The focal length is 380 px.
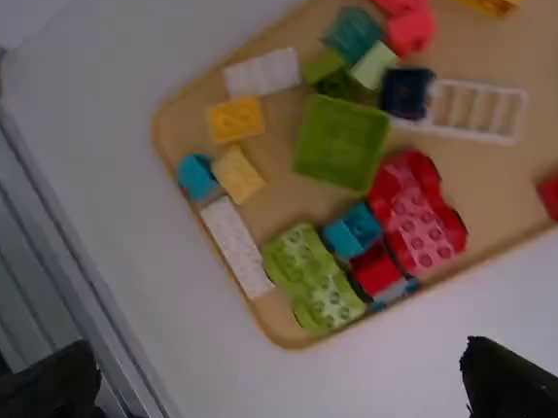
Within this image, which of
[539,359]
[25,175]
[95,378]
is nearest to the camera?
[95,378]

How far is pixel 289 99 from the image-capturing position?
1.108 feet

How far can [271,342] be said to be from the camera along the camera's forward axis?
362 millimetres

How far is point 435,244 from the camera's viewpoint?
30.6 centimetres

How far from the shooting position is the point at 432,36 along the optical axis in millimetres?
302

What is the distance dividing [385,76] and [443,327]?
223mm

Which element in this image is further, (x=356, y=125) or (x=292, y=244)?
(x=292, y=244)

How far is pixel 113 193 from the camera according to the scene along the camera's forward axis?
15.15 inches

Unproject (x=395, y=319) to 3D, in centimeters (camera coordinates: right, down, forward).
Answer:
(10.7, 10.1, 34.4)

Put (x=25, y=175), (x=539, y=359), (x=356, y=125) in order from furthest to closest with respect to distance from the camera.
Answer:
(x=25, y=175) → (x=539, y=359) → (x=356, y=125)

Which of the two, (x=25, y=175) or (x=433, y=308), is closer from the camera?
(x=433, y=308)

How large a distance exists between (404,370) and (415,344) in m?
0.028

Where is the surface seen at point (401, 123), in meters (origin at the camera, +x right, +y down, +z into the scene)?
(0.101, -0.070, 0.316)

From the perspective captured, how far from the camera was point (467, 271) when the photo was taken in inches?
12.75

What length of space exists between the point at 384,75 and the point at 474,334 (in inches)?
9.34

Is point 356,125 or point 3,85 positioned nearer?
point 356,125

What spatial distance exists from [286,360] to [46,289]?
9.68 inches

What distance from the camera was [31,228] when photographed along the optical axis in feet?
1.204

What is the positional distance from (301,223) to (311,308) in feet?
0.251

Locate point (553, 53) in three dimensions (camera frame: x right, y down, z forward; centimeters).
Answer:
(21.4, -12.1, 29.8)

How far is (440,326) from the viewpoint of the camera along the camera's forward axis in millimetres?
337

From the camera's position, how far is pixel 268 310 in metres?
0.361

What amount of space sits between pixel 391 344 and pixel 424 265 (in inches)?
3.46
